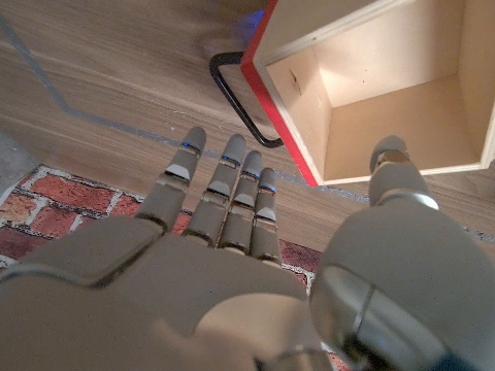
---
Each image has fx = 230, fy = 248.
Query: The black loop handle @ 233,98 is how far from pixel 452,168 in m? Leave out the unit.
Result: 0.178
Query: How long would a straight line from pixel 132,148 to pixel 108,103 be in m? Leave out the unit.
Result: 0.091
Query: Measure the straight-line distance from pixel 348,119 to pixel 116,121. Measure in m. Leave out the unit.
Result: 0.338
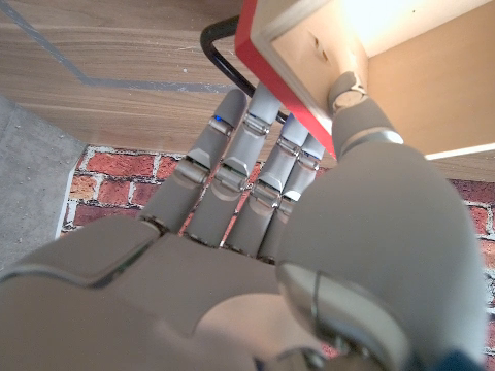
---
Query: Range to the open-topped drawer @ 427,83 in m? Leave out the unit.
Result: 0.143
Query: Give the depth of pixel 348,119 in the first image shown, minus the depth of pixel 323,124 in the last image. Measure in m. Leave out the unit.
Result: 0.102
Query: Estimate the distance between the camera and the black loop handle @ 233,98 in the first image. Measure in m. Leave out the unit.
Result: 0.218
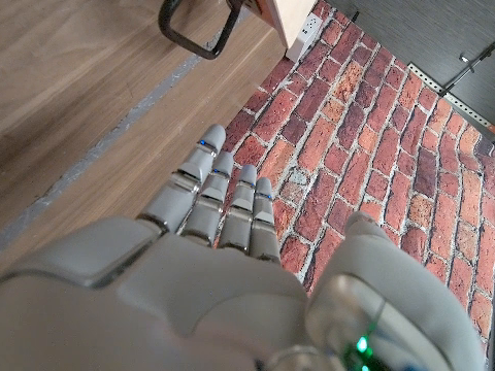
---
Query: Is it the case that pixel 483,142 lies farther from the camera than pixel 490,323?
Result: yes
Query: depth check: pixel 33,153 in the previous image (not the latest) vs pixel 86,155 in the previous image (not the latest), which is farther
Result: pixel 86,155 in the previous image (not the latest)
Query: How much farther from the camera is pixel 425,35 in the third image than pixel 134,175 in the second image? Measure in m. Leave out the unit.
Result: 0.895
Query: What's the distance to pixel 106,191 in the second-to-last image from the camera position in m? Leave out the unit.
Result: 0.637
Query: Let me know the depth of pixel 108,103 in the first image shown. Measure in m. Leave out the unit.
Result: 0.344
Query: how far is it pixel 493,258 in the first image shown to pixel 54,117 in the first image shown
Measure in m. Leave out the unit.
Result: 0.800
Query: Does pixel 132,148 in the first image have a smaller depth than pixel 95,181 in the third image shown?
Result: no
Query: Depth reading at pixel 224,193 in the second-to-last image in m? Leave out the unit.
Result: 0.104
